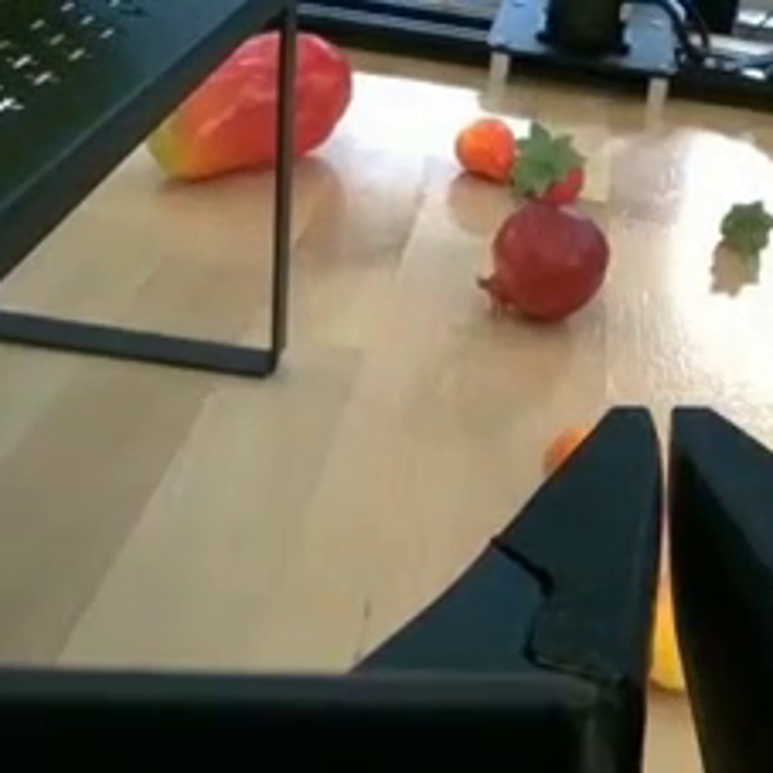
How much jaw opening does the red fruit near (x=553, y=250) require? Round it.
=> Roughly 0.04 m.
Say the depth of the red fruit near (x=553, y=250). Round it.
=> Roughly 0.45 m.
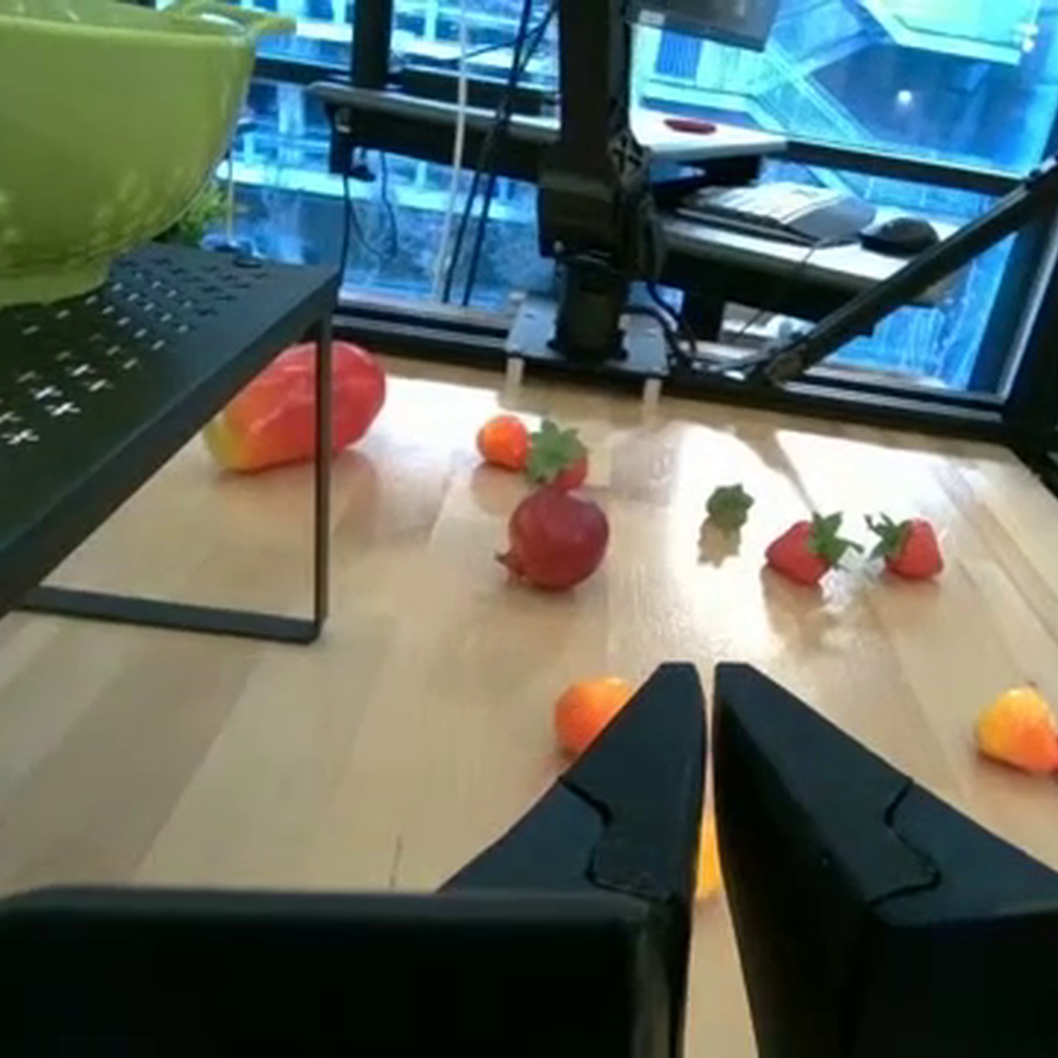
Say the depth of the red fruit near (x=559, y=527). Round it.
=> Roughly 0.45 m.
